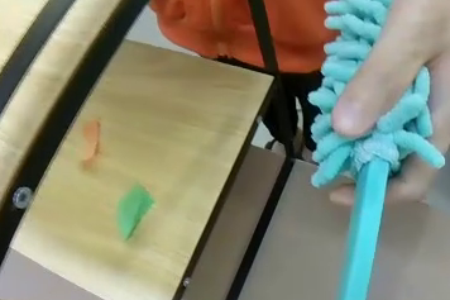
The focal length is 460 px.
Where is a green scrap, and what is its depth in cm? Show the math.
Position in the image: (132, 208)
Edges: (119, 228), (145, 190)
Apparent size = √((145 - 119)² + (228 - 190)²) = 46 px
Real size ≈ 3.3 cm
Depth = focal length × real size / apparent size = 460 × 3.3 / 46 = 33.0 cm
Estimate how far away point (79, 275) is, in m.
0.31
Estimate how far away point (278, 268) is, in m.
0.45
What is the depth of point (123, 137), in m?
0.34
